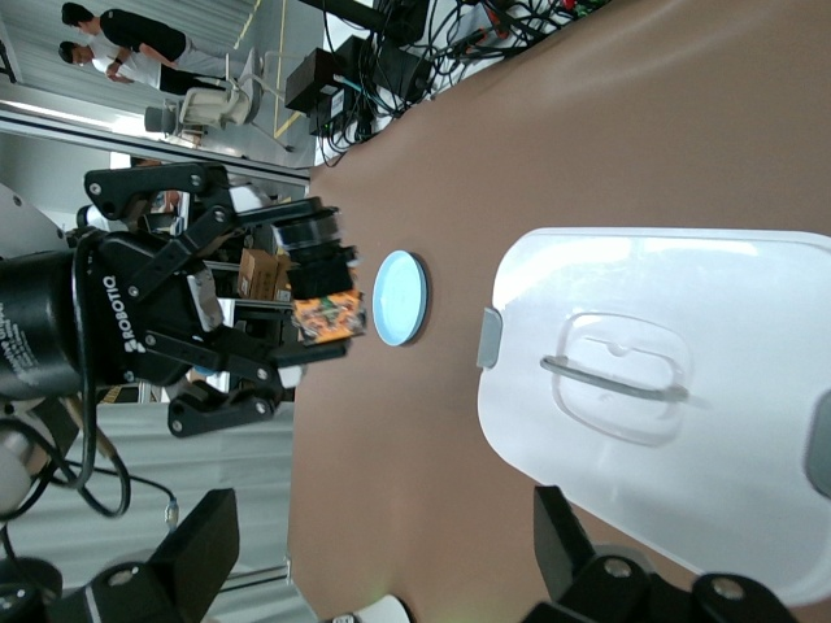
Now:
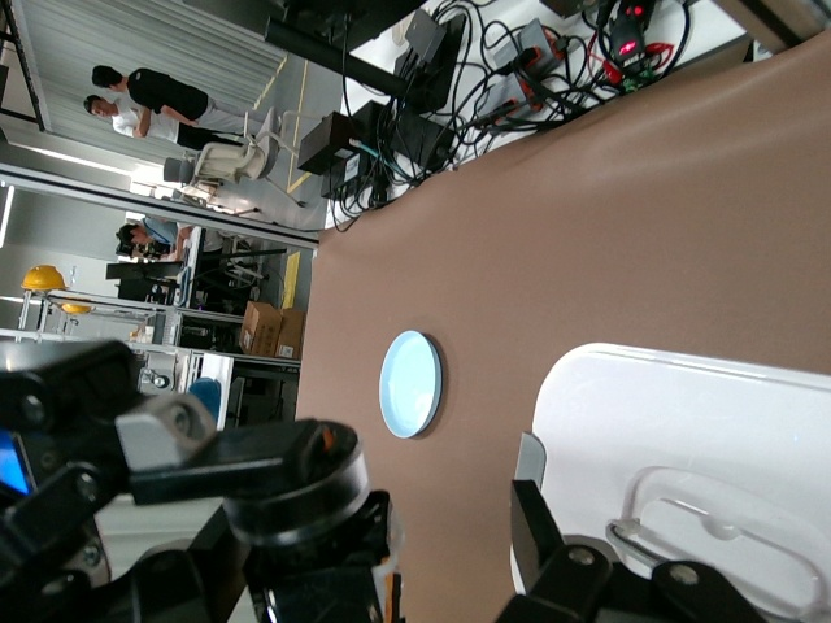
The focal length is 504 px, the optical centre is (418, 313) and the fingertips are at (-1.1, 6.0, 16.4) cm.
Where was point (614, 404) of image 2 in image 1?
[551, 272]
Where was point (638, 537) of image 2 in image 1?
[565, 367]
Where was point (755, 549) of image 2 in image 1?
[639, 358]
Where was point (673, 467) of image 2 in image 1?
[591, 313]
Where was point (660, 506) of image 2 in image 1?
[581, 343]
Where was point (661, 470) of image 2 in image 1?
[583, 316]
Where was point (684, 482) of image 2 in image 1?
[598, 322]
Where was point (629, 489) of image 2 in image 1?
[561, 335]
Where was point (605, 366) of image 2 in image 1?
[545, 244]
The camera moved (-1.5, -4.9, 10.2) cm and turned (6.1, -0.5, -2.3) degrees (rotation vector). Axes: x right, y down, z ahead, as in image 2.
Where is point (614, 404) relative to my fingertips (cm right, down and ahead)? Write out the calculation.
Match in image 1: (551, 272)
Lens distortion: small
Without the rotation = (551, 272) rotated by (-6.1, 0.5, 2.3) degrees = (556, 331)
Shift in y = 331 − 404 = -73 px
Pixels from centre = 331 − 313 = 18 px
Depth = (focal length × move down − pixels from centre × move ahead) / shift = (504 × (-4.9) − 18 × 10.2) / (-73) = (-2469.6 − 183.6) / (-73) = -2653.2 / (-73) = 36.3 cm
Right of the camera = (x − centre x) × depth / focal length = (614 − 418) × 36.3 / 504 = 14.1 cm
Down from the camera = (y − centre y) × depth / focal length = (404 − 313) × 36.3 / 504 = 6.6 cm
Offset = (right, down, depth) − fingertips = (14.1, 6.6, 36.3) − (-1.1, 6.0, 16.4) = (15.2, 0.6, 19.9) cm
Between the fingers? no
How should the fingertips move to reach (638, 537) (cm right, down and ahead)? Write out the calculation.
Match in image 1: (565, 367)
Lens distortion: small
Without the rotation = (565, 367) rotated by (-6.1, 0.5, 2.3) degrees = (569, 428)
Shift in y = 428 − 537 = -109 px
Pixels from centre = 428 − 313 = 115 px
Depth = (focal length × move down − pixels from centre × move ahead) / shift = (504 × (-4.9) − 115 × 10.2) / (-109) = (-2469.6 − 1173) / (-109) = -3642.6 / (-109) = 33.4 cm
Right of the camera ≈ 14.7 cm
Down from the camera ≈ 15.1 cm
Offset = (right, down, depth) − fingertips = (14.7, 15.1, 33.4) − (-1.1, 6.0, 16.4) = (15.8, 9.1, 17.0) cm
Between the fingers? no
